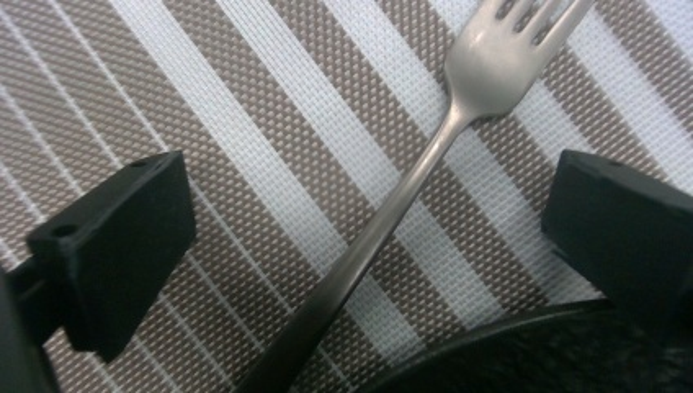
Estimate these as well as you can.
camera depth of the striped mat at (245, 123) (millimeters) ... 95
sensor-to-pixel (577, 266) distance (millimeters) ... 73
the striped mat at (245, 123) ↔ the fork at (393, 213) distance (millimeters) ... 46
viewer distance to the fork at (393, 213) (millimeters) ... 92
